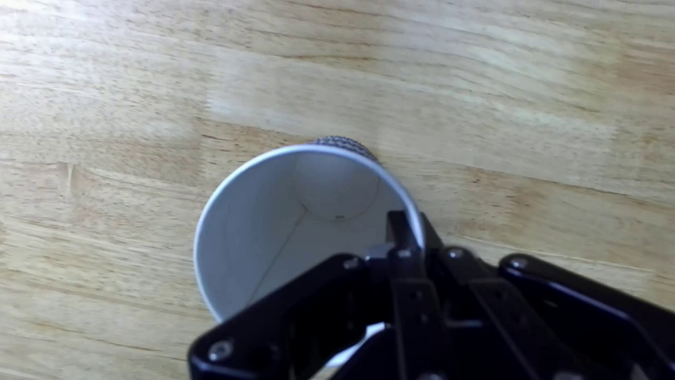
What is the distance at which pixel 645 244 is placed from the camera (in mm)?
283

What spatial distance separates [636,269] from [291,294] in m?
0.299

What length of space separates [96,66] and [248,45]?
0.363 ft

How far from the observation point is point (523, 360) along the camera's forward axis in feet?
0.247

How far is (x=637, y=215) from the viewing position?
0.912 feet

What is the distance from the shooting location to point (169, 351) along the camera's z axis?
0.326 metres

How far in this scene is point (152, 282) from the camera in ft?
1.022

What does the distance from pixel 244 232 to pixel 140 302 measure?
7.43 inches

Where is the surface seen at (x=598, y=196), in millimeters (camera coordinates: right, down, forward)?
(185, 3, 276)

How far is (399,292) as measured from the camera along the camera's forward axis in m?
0.098

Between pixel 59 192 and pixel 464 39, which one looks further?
pixel 59 192

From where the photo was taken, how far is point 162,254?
30.5 centimetres

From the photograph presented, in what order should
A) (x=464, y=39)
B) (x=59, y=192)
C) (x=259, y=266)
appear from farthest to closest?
1. (x=59, y=192)
2. (x=464, y=39)
3. (x=259, y=266)

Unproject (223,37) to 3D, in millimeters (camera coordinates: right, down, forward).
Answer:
(-79, -106, 265)

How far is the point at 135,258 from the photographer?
1.008ft

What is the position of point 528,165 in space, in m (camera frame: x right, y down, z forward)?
(0.134, -0.019, 0.274)

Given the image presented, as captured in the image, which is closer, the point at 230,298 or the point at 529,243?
the point at 230,298

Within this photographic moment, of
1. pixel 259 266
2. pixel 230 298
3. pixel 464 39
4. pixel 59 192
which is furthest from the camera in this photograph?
pixel 59 192

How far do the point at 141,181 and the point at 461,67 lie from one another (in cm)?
24.6

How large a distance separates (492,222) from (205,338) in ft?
0.799

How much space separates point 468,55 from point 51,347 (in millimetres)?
407

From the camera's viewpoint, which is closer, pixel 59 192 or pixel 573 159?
pixel 573 159

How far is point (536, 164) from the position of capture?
0.897ft
